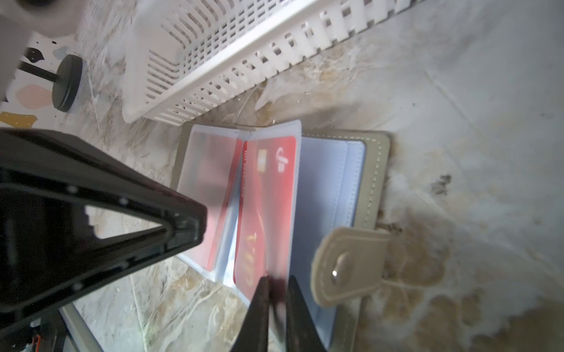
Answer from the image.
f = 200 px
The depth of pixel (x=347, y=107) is 10.9 cm.
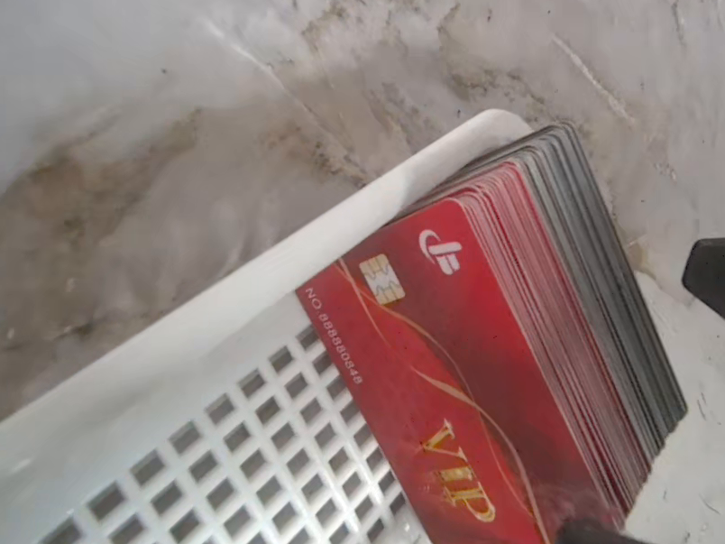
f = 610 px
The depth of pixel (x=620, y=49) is 28.6 cm.
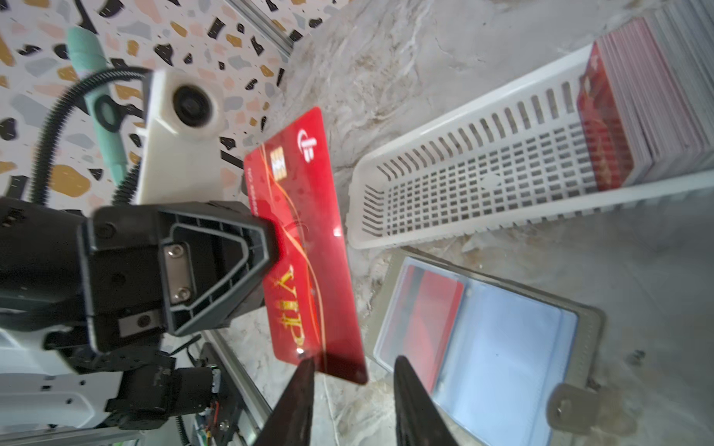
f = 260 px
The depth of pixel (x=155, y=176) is 14.9 cm.
